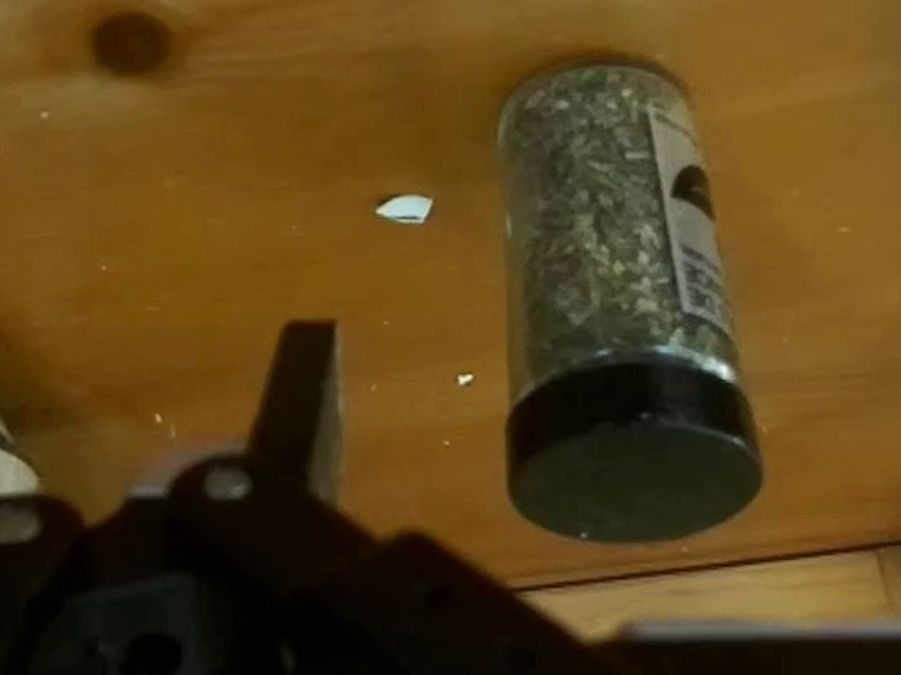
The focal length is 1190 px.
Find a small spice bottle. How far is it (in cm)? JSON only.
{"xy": [633, 440], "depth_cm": 19.7}
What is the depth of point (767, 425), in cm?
36.4
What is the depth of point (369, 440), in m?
0.370
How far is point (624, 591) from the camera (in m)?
0.434
